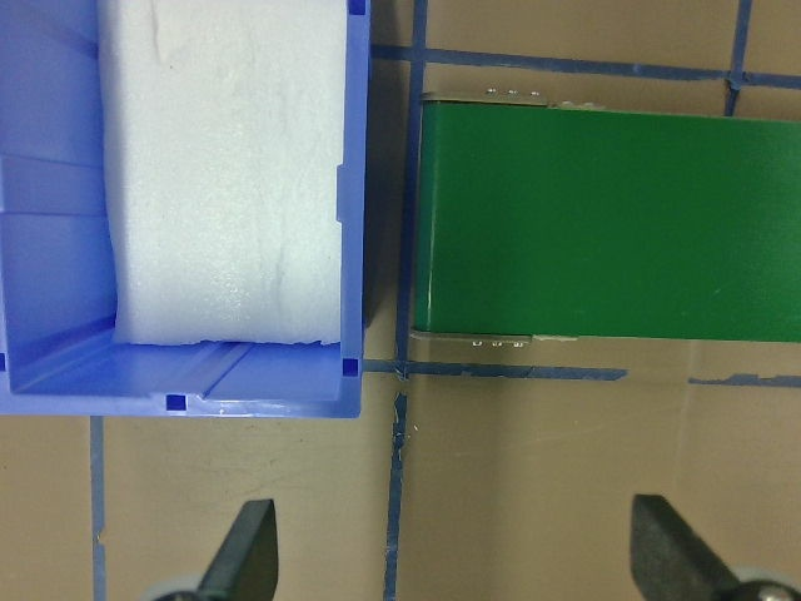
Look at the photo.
Relative to the gripper, the blue bin at pixel (63, 366) is on the left.
To be level with the blue bin at pixel (63, 366), the gripper must still advance 19.9 cm.
